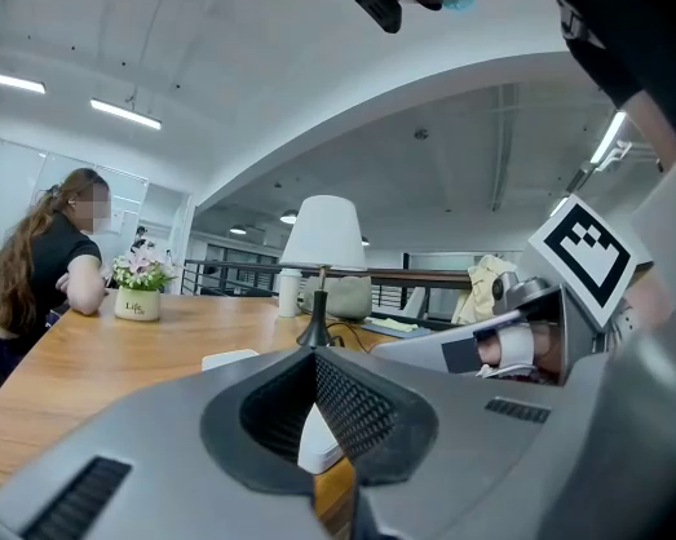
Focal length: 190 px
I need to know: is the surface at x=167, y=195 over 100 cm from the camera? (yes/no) yes
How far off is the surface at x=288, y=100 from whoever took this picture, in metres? 1.707 m
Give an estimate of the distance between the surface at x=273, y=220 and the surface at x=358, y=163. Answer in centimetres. 346.5 cm
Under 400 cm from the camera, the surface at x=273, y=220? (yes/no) no
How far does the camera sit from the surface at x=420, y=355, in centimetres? 11.2 cm
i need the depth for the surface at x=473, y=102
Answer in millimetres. 1618 mm
